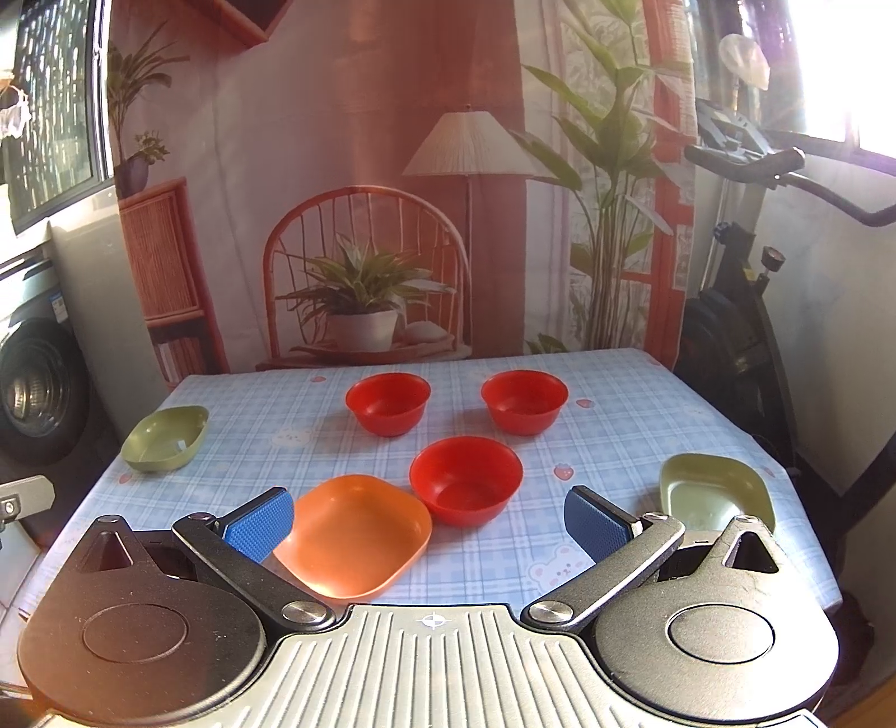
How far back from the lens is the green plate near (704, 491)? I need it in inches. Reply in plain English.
Seen from the camera, the green plate near (704, 491) lies at a depth of 16.3 in.
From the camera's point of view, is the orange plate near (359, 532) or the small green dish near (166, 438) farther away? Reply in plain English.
Between the small green dish near (166, 438) and the orange plate near (359, 532), the object deeper in the scene is the small green dish.
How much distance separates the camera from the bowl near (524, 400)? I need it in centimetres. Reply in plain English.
The depth of the bowl near (524, 400) is 60.2 cm.
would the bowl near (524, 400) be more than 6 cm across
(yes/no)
yes
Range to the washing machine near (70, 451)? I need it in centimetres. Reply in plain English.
The camera sees the washing machine near (70, 451) at a depth of 107.5 cm.
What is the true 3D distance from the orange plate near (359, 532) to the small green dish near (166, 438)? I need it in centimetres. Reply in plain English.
The small green dish near (166, 438) lies at a distance from the orange plate near (359, 532) of about 40.3 cm.
